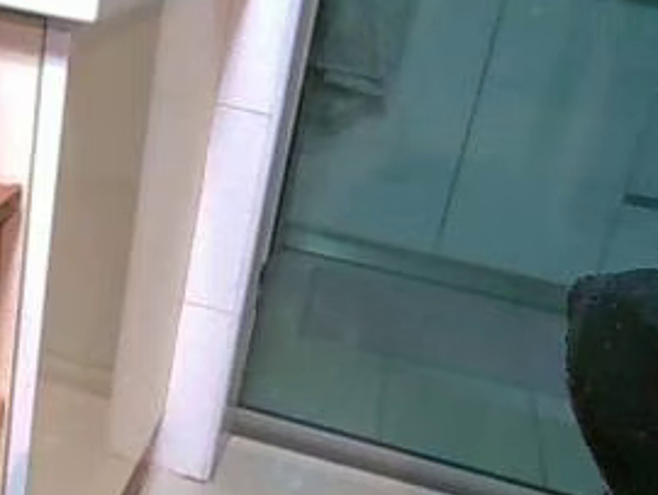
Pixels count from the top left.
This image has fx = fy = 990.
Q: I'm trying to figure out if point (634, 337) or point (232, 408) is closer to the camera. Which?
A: Point (634, 337) is the nearer one.
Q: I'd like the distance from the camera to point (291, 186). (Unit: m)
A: The camera is 1.344 metres from point (291, 186).
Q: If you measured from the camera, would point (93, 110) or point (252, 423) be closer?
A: Point (93, 110), by the look of it.
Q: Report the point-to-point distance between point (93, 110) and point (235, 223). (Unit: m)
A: Roughly 0.443 metres.
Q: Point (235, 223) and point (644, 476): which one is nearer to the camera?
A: Point (644, 476) is closer.
